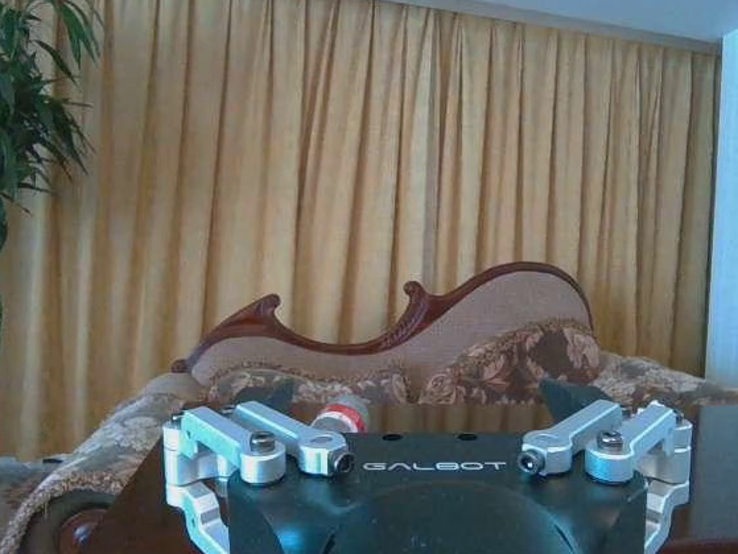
[INFO] pixel x=42, y=71 distance from viewpoint: 228 cm
[INFO] real distance pixel x=477, y=219 to pixel x=100, y=8: 203 cm
[INFO] measured depth of pixel x=343, y=86: 257 cm
[INFO] camera range to pixel x=90, y=124: 238 cm
